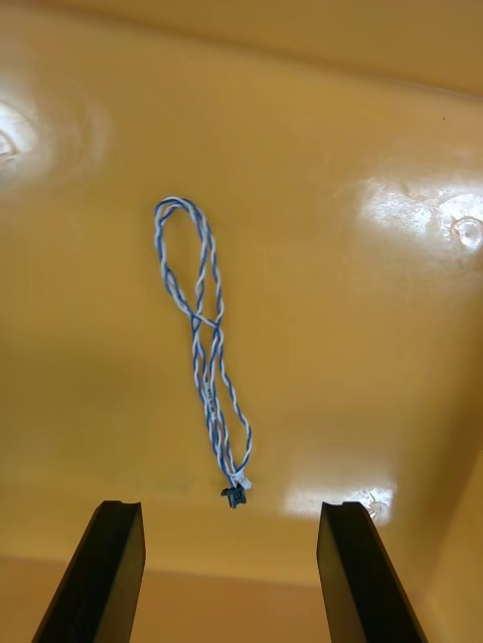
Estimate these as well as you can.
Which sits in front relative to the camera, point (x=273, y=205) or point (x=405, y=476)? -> Point (x=273, y=205)
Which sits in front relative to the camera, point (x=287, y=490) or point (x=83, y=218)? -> Point (x=83, y=218)
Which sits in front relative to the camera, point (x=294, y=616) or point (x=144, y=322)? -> Point (x=144, y=322)
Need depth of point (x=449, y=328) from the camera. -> 0.191m
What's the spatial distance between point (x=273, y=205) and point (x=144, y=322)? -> 0.078m
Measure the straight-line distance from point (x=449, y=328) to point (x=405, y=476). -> 0.086m
